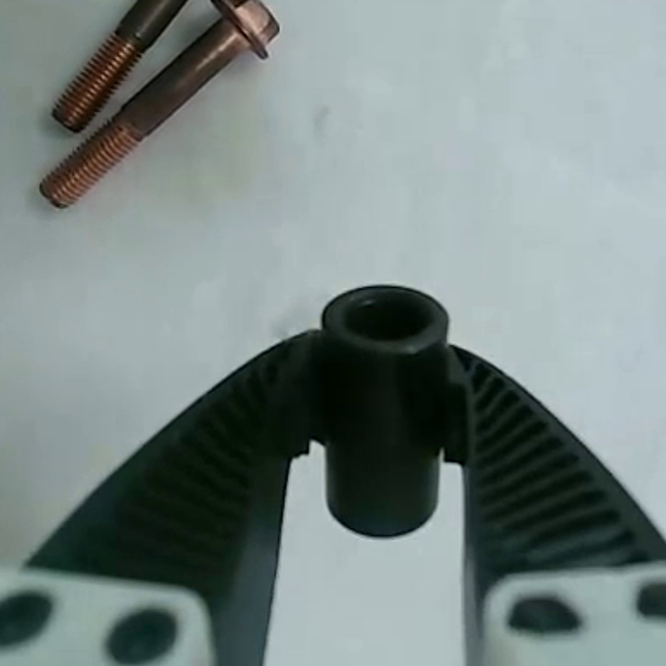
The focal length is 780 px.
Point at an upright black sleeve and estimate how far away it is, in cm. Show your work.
Pixel: (383, 433)
Opposite edges: (391, 287), (391, 537)
Size in pixels = 537 - 287 = 250 px
Real size ≈ 4.4 cm
Distance = focal length × real size / size in pixels = 780 × 4.4 / 250 = 13.7 cm
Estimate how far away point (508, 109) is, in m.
0.22
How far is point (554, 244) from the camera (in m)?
0.22
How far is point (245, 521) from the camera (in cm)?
9.2
